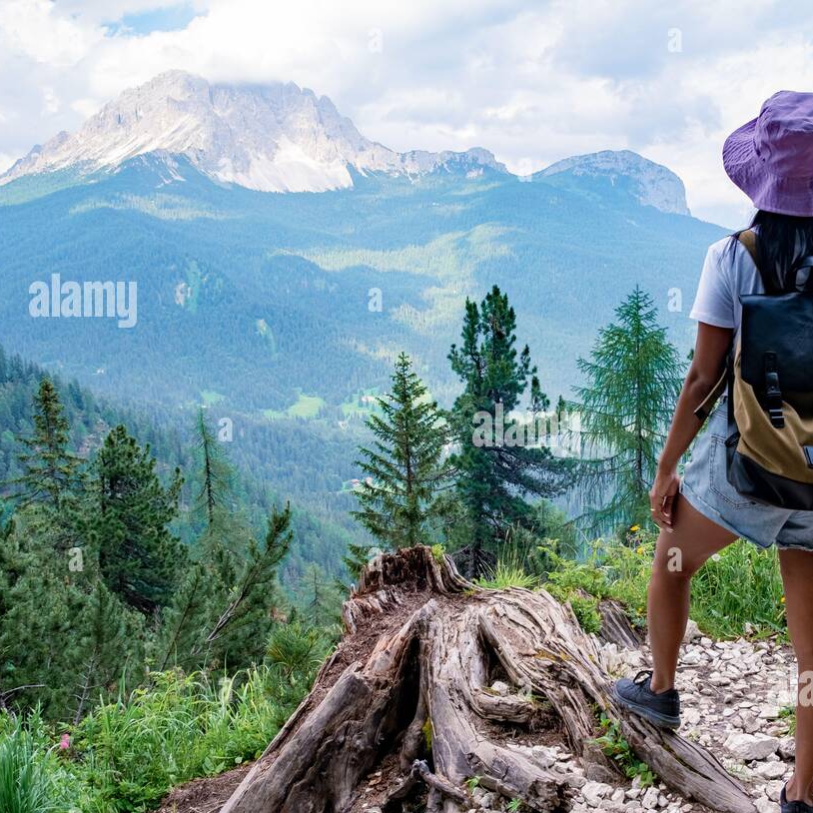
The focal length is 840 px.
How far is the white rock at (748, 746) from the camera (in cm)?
393.0
